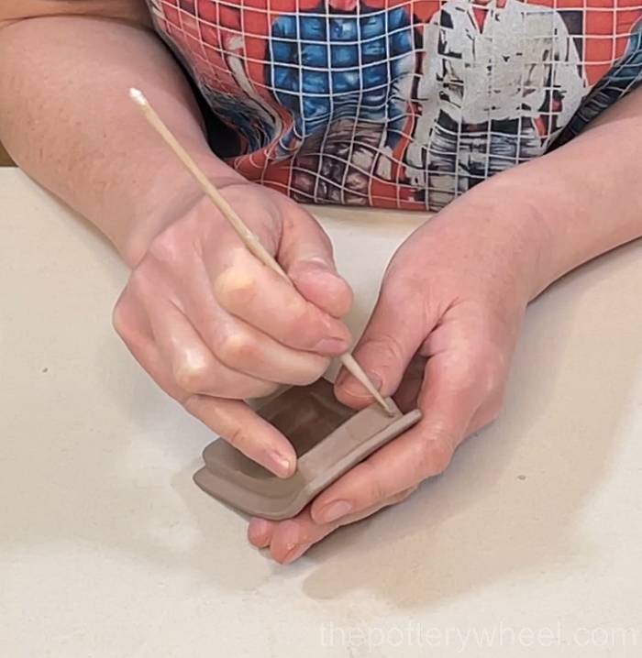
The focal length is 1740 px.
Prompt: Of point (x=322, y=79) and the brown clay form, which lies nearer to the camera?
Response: the brown clay form

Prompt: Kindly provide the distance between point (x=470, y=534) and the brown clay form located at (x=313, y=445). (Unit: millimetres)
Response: 74 millimeters

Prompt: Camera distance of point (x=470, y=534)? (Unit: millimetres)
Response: 716 millimeters

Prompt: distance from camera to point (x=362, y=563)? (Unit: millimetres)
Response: 709 millimeters

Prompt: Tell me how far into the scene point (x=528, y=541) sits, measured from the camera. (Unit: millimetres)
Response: 711 millimeters

